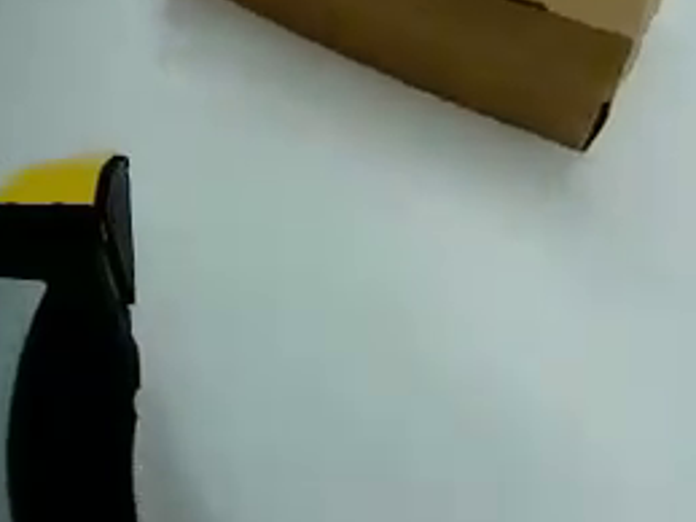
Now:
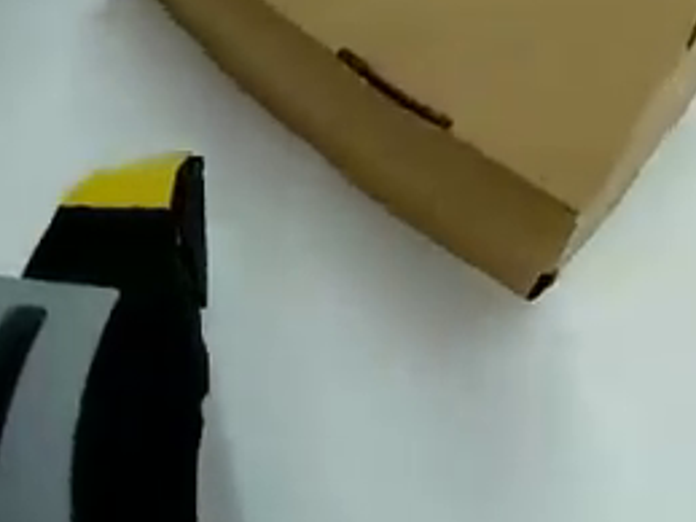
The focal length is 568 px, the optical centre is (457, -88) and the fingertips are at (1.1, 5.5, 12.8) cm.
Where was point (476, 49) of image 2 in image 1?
out of view
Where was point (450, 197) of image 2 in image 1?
[531, 71]
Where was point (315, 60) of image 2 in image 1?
out of view
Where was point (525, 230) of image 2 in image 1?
[588, 75]
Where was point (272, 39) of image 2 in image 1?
out of view
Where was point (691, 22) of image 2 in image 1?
out of view
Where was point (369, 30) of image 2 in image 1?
out of view
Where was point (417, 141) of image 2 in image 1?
[513, 28]
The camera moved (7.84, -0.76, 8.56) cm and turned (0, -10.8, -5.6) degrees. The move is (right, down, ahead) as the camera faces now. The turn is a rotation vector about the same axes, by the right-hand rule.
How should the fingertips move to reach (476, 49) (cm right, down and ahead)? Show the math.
Same point in image 1: out of view, so can't triangulate
Estimated depth ~ 15.7 cm
Right of the camera = (x - centre x) * depth / focal length = (476 - 457) * 15.7 / 568 = 0.5 cm
Down from the camera = (y - centre y) * depth / focal length = (49 - (-88)) * 15.7 / 568 = 3.8 cm
From the fingertips = (right, down, depth) - fingertips = (0.5, 3.8, 15.7) - (1.1, 5.5, 12.8) = (-0.6, -1.7, 2.9) cm
Would closing now pinch that exact spot? no
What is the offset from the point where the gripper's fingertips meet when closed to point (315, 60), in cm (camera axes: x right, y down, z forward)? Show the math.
Same point in image 1: out of view, so can't triangulate
Estimated depth ~ 16.6 cm
Right of the camera ~ -4.3 cm
Down from the camera ~ 4.5 cm
From the fingertips = (right, down, depth) - fingertips = (-4.3, 4.5, 16.6) - (1.1, 5.5, 12.8) = (-5.4, -1.0, 3.8) cm
Would closing now pinch that exact spot? no
